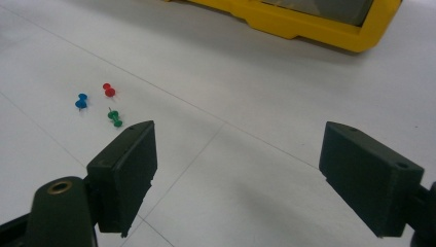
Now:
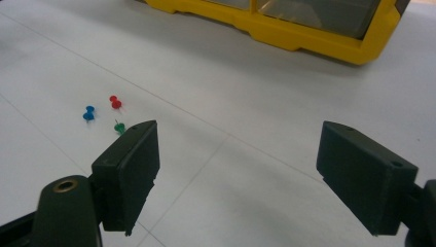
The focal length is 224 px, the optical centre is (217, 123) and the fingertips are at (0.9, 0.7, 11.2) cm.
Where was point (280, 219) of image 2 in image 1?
[277, 206]
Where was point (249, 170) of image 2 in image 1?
[246, 157]
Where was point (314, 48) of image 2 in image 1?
[312, 36]
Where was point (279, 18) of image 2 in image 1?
[276, 4]
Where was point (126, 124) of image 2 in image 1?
[120, 112]
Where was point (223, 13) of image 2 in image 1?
[220, 1]
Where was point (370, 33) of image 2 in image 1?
[369, 19]
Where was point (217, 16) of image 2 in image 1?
[213, 4]
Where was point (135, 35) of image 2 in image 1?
[129, 23]
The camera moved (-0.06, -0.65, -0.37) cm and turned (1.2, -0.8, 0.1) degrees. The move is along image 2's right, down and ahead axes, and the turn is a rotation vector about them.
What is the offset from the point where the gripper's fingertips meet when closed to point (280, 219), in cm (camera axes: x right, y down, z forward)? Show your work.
Same point in image 1: (277, 206)
Lens distortion: small
With the camera's turn undone = (277, 206) rotated by (-1.2, 0.8, -0.1) degrees = (281, 212)
Shift in y = 212 - 219 = -7 px, too small to triangulate
Depth by eye ≈ 14.4 cm
Right of the camera = (x - centre x) * depth / focal length = (280 - 217) * 14.4 / 224 = 4.0 cm
Down from the camera = (y - centre y) * depth / focal length = (219 - 123) * 14.4 / 224 = 6.2 cm
From the fingertips = (right, down, depth) - fingertips = (4.0, 6.2, 14.4) - (0.9, 0.7, 11.2) = (3.1, 5.5, 3.2) cm
Would the fingertips close on that exact spot? no
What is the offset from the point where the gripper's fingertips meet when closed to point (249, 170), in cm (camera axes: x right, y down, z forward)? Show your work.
Same point in image 1: (246, 157)
Lens distortion: small
With the camera's turn undone = (246, 157) rotated by (-1.2, 0.8, -0.1) degrees = (249, 162)
Shift in y = 162 - 170 = -8 px, too small to triangulate
Depth by eye ≈ 16.7 cm
Right of the camera = (x - centre x) * depth / focal length = (249 - 217) * 16.7 / 224 = 2.4 cm
Down from the camera = (y - centre y) * depth / focal length = (170 - 123) * 16.7 / 224 = 3.5 cm
From the fingertips = (right, down, depth) - fingertips = (2.4, 3.5, 16.7) - (0.9, 0.7, 11.2) = (1.5, 2.8, 5.5) cm
Would the fingertips close on that exact spot? no
